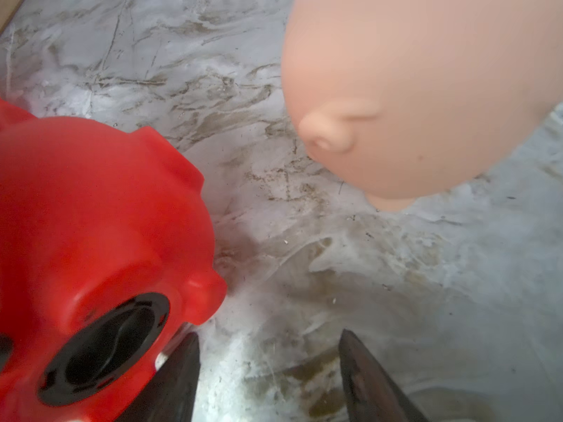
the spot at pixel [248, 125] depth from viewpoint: 17.2 cm.
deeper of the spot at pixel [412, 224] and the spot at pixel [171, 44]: The spot at pixel [171, 44].
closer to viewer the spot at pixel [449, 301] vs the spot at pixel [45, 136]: The spot at pixel [45, 136].
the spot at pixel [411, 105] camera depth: 6.6 cm.
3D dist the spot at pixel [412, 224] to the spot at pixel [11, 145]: 16.8 cm.
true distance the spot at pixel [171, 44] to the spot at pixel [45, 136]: 18.8 cm.
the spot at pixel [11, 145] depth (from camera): 6.6 cm.
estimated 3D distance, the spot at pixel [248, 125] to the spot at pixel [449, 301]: 15.5 cm.
